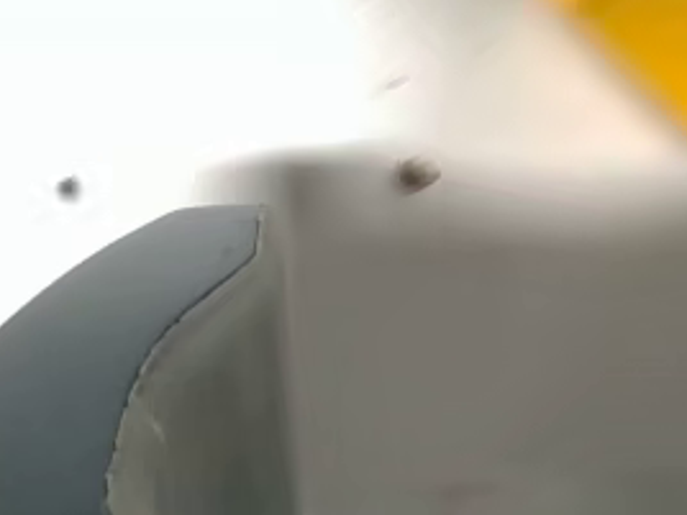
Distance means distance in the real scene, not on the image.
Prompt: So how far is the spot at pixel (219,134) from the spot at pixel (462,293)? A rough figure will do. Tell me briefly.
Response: The distance is about 5 cm.

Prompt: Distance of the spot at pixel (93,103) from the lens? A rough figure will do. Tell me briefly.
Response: The depth is 16 cm.

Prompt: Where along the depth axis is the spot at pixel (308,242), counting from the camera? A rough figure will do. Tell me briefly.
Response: Estimated at 17 cm.

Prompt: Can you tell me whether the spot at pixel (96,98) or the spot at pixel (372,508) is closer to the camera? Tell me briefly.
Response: the spot at pixel (96,98)

